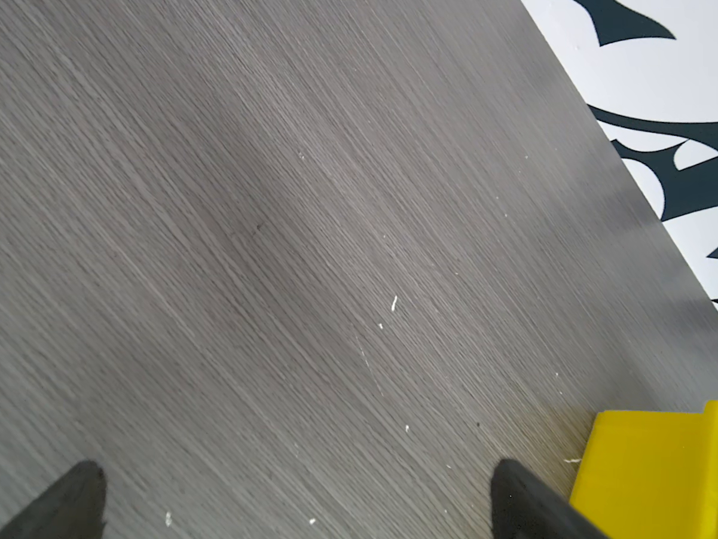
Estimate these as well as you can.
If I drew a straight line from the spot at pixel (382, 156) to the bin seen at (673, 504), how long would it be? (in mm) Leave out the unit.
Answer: 264
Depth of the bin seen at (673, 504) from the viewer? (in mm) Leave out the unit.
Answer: 280
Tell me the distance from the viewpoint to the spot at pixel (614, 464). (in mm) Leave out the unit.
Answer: 321
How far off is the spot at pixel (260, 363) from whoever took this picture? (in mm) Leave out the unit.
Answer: 195
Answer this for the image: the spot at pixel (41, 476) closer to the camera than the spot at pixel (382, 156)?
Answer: yep
